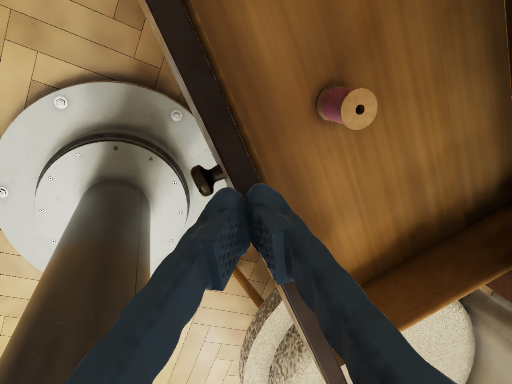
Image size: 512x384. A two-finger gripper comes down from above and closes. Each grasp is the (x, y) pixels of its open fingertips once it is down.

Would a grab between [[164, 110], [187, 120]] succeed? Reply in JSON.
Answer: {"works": false, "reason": "slips"}

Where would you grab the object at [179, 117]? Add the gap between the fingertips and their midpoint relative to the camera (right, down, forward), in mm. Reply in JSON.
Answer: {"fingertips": [[175, 126], [178, 105]], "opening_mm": 50, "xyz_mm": [-186, -180, 843]}

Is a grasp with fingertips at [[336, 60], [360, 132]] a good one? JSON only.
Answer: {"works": true}

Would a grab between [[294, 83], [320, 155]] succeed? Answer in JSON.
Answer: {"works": false, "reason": "slips"}

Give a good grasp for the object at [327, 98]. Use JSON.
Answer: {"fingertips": [[329, 136], [348, 70]]}

